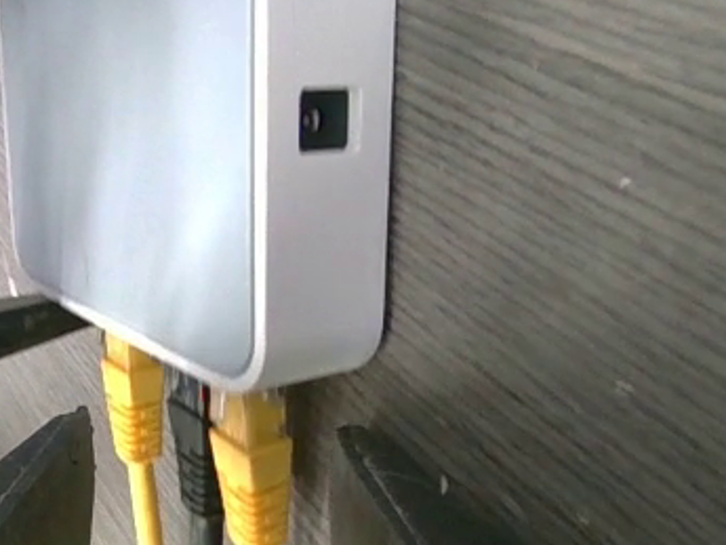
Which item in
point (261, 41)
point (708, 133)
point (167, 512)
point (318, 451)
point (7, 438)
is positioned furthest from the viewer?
point (7, 438)

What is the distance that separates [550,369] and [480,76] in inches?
1.49

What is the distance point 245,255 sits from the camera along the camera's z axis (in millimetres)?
126

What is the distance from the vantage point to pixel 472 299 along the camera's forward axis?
0.127m

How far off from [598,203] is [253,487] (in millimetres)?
75

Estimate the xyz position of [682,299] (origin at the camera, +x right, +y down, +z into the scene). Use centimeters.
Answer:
(3.3, 0.3, 10.3)

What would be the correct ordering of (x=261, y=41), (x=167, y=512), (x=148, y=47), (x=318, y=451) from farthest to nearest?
(x=167, y=512), (x=318, y=451), (x=148, y=47), (x=261, y=41)

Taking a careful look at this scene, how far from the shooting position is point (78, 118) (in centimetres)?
16.1

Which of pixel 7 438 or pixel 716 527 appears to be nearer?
pixel 716 527

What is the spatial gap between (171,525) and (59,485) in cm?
10.7

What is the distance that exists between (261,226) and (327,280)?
13mm

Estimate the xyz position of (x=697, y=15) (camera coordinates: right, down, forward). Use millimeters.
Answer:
(32, -25, 98)

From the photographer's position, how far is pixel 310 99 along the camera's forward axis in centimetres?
12.5

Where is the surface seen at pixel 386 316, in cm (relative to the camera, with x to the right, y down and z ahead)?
(0.3, 0.7, 14.1)

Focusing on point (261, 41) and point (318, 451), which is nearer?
point (261, 41)

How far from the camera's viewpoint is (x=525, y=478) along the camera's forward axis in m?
0.124

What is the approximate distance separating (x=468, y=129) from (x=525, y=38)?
14 millimetres

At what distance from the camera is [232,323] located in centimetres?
13.0

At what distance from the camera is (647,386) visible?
0.354 ft

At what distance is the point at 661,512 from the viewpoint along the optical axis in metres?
0.108

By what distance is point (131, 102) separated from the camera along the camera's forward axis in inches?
5.74

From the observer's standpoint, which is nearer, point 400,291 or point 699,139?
point 699,139
